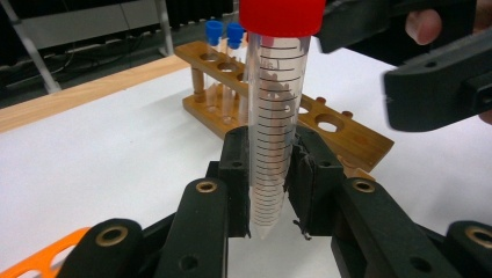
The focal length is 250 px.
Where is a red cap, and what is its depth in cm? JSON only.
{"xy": [282, 19], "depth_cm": 5.5}
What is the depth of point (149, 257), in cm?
6.4
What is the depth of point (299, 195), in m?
0.087
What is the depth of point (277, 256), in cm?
20.2
